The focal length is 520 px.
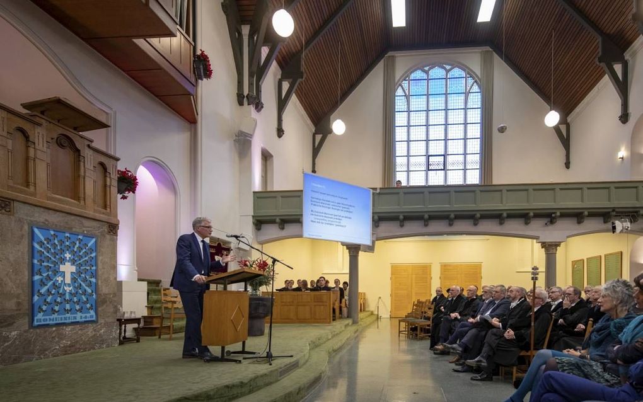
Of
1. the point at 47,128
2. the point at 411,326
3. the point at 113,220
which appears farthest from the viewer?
the point at 411,326

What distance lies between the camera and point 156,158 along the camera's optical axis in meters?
9.29

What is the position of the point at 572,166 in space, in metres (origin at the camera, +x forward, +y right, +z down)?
(17.70, 8.50, -1.18)

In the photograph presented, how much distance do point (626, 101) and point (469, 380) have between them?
35.0 ft

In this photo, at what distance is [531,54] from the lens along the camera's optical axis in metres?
17.1

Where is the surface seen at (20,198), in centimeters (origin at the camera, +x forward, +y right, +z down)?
(435, -250, -2)

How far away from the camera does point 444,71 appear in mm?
19828

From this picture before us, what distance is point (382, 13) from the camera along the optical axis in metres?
17.1

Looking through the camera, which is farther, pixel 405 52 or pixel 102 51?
pixel 405 52

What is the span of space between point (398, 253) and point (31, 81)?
15.2 m

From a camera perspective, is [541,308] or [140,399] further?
[541,308]

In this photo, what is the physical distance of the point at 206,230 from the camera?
185 inches

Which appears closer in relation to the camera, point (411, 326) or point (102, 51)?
point (102, 51)

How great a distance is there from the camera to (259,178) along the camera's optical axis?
1405cm

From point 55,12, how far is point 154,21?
1284 millimetres

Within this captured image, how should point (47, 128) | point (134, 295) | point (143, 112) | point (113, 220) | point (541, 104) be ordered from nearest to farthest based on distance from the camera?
1. point (47, 128)
2. point (113, 220)
3. point (134, 295)
4. point (143, 112)
5. point (541, 104)

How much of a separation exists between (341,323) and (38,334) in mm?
8093

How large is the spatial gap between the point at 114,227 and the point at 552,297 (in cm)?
558

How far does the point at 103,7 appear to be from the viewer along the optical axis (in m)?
6.35

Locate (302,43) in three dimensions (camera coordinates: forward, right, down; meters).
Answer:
(14.66, -0.54, -4.41)

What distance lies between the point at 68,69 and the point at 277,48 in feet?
19.4

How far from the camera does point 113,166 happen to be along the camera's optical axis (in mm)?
5781

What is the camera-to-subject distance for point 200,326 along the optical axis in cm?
480
